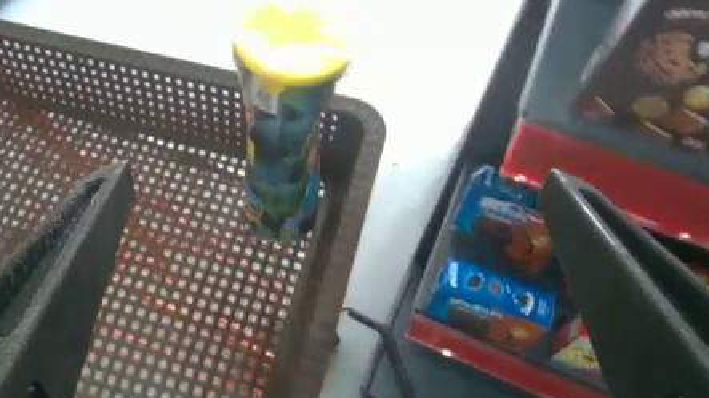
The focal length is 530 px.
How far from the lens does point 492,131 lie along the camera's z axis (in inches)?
32.07

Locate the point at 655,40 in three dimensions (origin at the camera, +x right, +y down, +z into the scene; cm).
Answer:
(16.7, -8.9, 31.9)

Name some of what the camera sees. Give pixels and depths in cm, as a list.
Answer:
- can [287, 136]: 30.9 cm

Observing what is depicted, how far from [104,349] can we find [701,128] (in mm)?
427

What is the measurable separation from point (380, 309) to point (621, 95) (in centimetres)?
91.7

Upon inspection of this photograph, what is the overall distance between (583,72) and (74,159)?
1.387ft

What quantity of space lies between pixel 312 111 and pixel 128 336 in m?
0.230

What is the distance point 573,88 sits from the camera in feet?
1.257

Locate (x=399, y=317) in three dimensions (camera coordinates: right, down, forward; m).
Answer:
(0.092, 0.254, 1.137)

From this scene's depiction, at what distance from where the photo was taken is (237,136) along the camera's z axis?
0.469 metres

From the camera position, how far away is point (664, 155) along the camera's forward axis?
354mm

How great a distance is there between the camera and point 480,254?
76.1 centimetres

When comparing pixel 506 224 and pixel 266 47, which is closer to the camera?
pixel 266 47

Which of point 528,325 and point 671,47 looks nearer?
point 671,47

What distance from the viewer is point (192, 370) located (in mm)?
375

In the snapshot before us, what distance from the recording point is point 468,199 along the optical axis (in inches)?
28.86

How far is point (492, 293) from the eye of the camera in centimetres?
63.5
